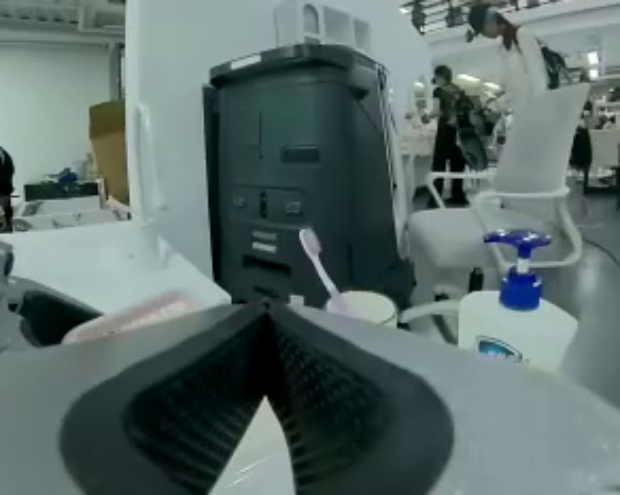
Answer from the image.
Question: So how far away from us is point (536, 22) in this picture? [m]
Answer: 3.74

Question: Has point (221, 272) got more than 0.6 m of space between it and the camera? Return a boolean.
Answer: True

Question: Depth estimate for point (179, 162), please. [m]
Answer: 1.00

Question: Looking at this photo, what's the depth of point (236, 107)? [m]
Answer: 0.97

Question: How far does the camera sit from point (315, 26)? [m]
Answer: 2.06

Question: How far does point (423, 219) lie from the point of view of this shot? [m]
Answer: 1.13

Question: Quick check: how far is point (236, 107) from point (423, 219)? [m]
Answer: 0.76

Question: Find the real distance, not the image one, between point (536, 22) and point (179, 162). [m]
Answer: 5.78

